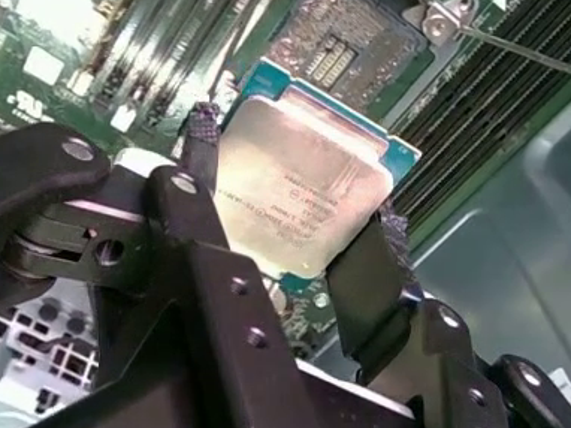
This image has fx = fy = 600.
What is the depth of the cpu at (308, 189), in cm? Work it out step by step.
True span ≈ 4.2 cm
Opposite edges: (220, 134), (362, 223)
Span in pixels = √((362 - 220)² + (223 - 134)²) = 168 px
Distance = focal length · true span / span in pixels = 600 · 4.2 / 168 = 15.0 cm
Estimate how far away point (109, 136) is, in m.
0.26
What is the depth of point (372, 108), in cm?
24.5
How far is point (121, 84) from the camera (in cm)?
23.8
